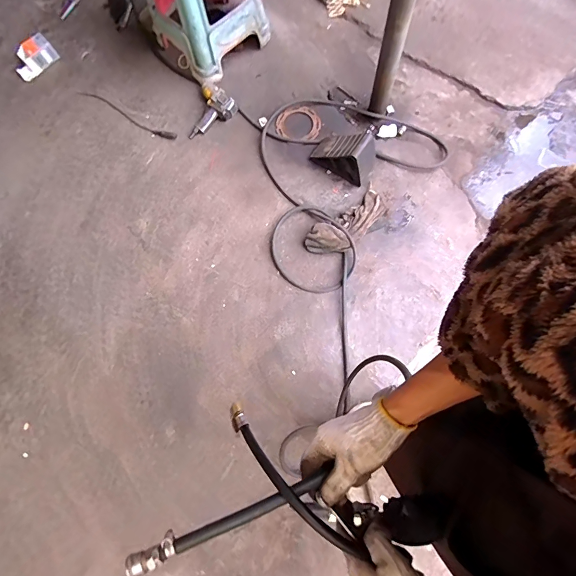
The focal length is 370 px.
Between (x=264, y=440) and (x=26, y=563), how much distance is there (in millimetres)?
918

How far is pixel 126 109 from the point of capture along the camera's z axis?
5.406ft

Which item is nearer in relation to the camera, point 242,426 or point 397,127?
point 242,426

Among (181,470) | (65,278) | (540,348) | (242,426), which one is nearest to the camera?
(540,348)

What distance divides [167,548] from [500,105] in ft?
6.42

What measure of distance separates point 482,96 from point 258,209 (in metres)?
1.12

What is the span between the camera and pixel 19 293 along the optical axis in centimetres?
147.9

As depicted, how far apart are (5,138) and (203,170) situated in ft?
3.04

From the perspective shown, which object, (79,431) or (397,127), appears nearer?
(79,431)

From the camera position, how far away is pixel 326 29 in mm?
1778

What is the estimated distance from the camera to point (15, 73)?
177.1cm

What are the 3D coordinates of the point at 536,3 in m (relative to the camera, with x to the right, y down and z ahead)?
(1.147, -1.312, 1.708)

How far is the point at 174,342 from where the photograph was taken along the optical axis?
1393mm

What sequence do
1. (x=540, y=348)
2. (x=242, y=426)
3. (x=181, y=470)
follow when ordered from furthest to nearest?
(x=181, y=470)
(x=242, y=426)
(x=540, y=348)

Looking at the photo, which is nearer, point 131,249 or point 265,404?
point 265,404

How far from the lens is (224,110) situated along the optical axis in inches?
61.84

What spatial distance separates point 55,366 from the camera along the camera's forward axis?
1.41 m

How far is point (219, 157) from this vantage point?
5.177 ft

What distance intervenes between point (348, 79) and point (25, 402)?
6.267 ft

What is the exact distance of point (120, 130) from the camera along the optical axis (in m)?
1.62

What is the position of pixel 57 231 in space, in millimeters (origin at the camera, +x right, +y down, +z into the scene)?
(-952, -236, 1531)

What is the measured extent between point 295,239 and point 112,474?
3.533ft

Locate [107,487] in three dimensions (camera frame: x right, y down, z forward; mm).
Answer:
(-630, 697, 1293)
